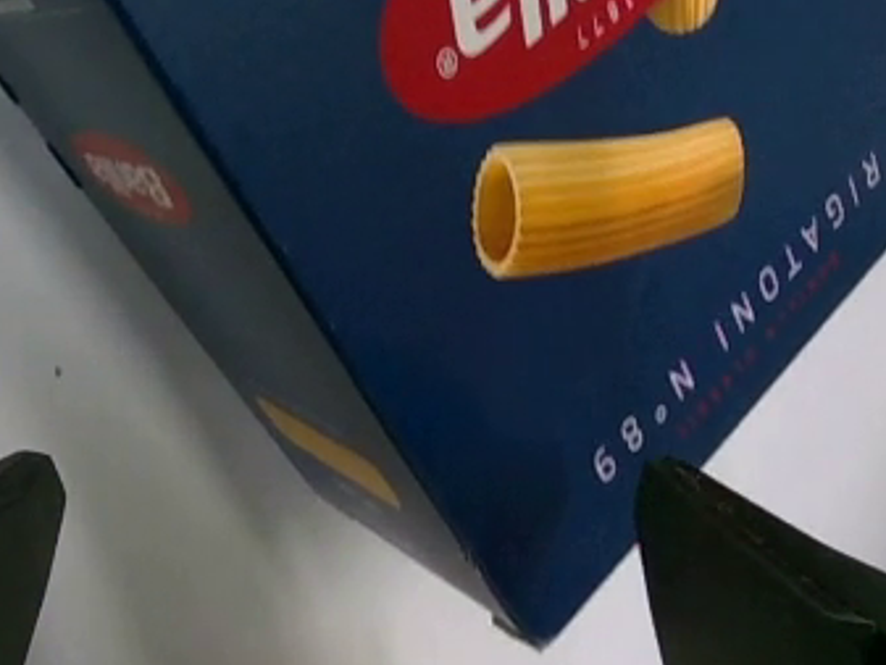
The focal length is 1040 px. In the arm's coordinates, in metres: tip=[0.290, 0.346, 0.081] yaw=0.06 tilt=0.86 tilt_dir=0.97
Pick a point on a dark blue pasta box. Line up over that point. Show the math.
Dark blue pasta box: at (479, 59)
Going straight down, the gripper lands at: (156, 379)
Error right in the image: about 0.016 m
Error up in the image: about 0.058 m
Image right, in the arm's axes = (cos(yaw), sin(yaw)) = (cos(0.06), sin(0.06)) = (0.998, 0.060)
Image up, in the arm's axes = (-sin(yaw), cos(yaw)) = (-0.060, 0.998)
Move = error right * image right + error up * image up = 0.016 * (0.998, 0.060) + 0.058 * (-0.060, 0.998) = (0.012, 0.059) m
Goal = tip + move = (0.290, 0.346) + (0.012, 0.059) = (0.302, 0.405) m
Length of the move = sqrt(0.012^2 + 0.059^2) = 0.060 m
Already lined up (within 0.02 m)? 0.060 >= 0.02, so no
